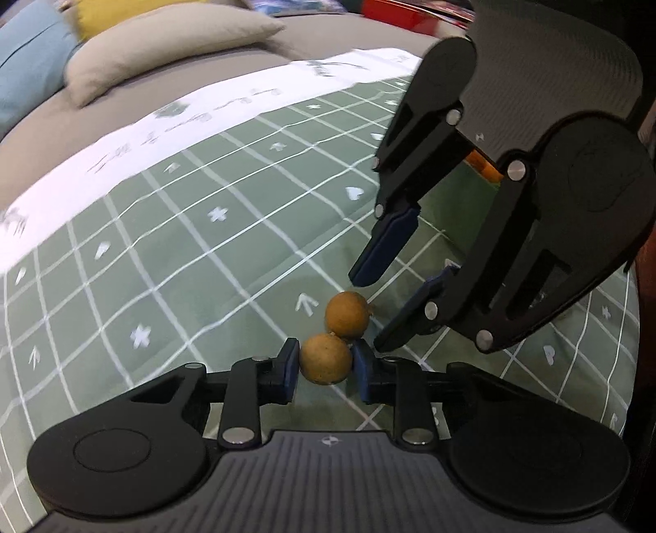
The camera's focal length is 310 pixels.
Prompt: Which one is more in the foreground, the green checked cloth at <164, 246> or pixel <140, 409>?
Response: Pixel <140, 409>.

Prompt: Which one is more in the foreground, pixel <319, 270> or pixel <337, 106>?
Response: Pixel <319, 270>.

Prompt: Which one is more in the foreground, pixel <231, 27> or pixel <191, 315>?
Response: Pixel <191, 315>.

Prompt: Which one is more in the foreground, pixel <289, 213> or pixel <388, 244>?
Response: Pixel <388, 244>.

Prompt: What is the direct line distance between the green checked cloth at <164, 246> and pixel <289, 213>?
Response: About 9.8 cm.

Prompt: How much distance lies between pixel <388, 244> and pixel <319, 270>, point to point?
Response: About 6.2 cm.

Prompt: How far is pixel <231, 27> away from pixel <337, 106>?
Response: About 35.6 cm.

